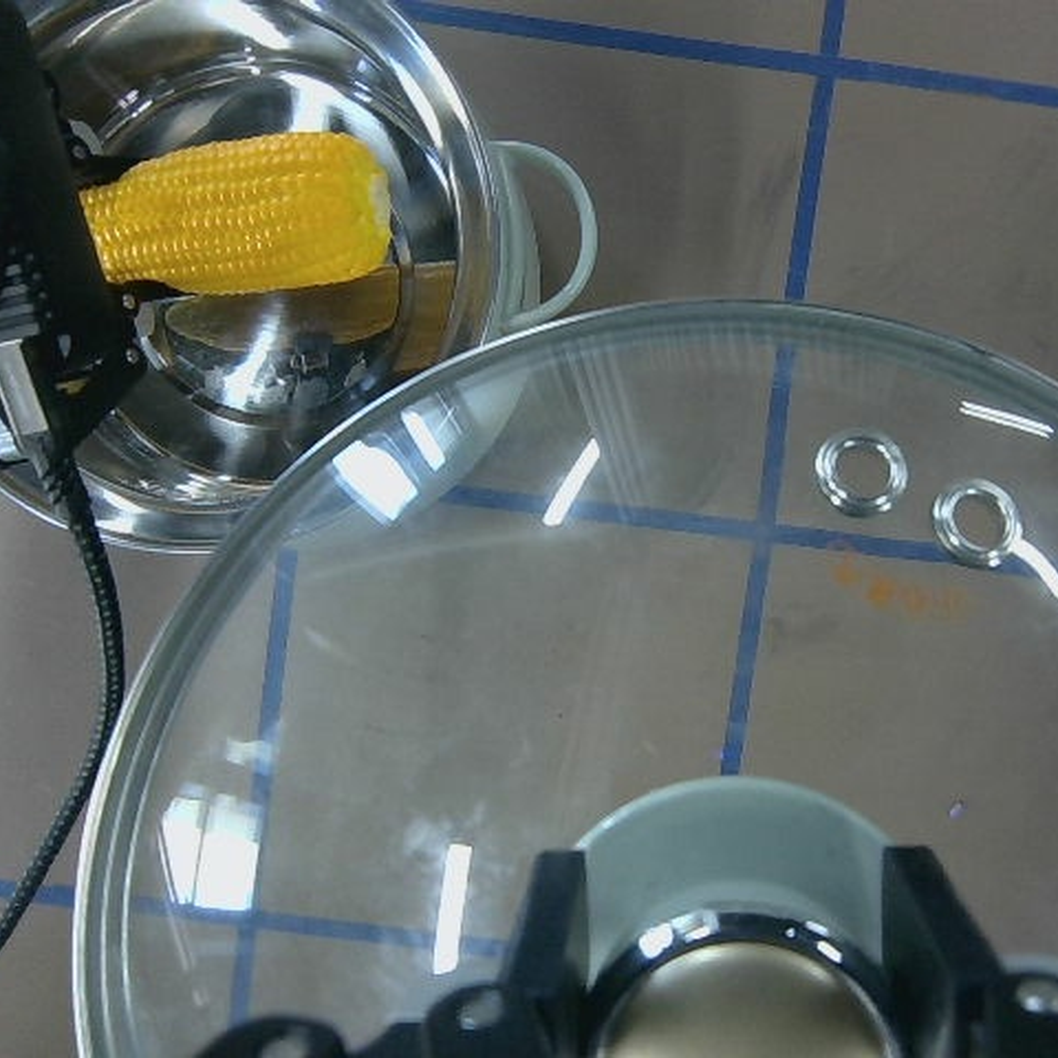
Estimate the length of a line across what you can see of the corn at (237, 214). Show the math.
Real size ≈ 5.1 cm
Edge pixels: (228, 142), (247, 291)
Size in the image = sqrt((247 - 228)^2 + (291 - 142)^2) = 150 px
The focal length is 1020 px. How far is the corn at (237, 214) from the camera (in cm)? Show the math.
Distance = focal length * real size / size in the image = 1020 * 5.1 / 150 = 34.7 cm
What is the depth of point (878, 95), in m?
0.514
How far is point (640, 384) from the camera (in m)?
0.222
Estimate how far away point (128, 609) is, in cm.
52.5
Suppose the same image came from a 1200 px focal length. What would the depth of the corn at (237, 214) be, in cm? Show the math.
Distance = focal length * real size / size in the image = 1200 * 5.1 / 150 = 40.8 cm
